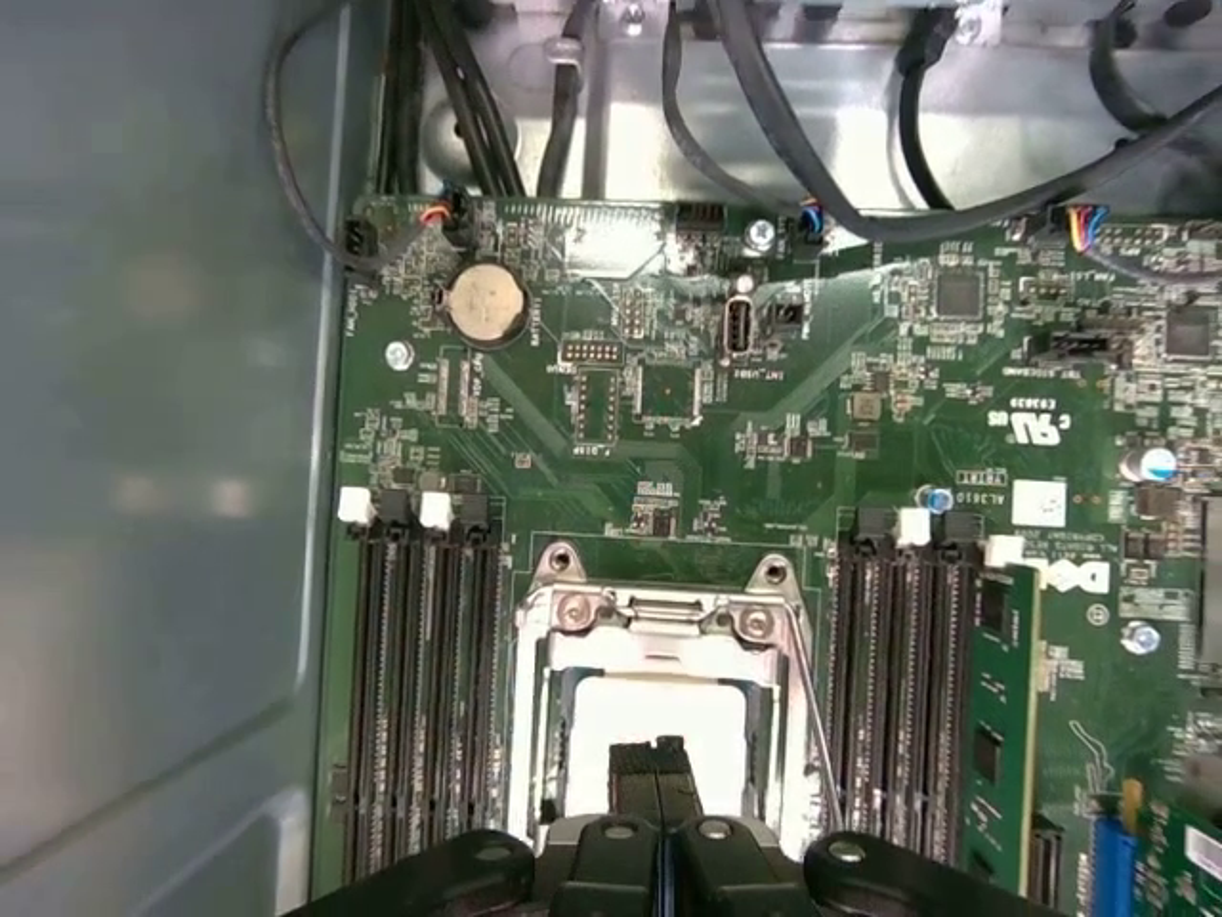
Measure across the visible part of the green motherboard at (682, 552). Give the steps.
Physical span: about 22.5 cm
Edge pixels: (331, 544), (1204, 566)
Apparent span = sqrt((1204 - 331)^2 + (566 - 544)^2) = 873 px
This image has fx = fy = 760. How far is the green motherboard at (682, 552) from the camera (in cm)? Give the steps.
Distance = focal length * physical span / apparent span = 760 * 22.5 / 873 = 19.6 cm
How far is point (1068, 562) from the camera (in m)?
0.192
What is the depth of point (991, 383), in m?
0.194
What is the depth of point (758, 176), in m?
0.212
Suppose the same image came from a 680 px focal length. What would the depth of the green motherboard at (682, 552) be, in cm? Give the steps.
Distance = focal length * physical span / apparent span = 680 * 22.5 / 873 = 17.5 cm
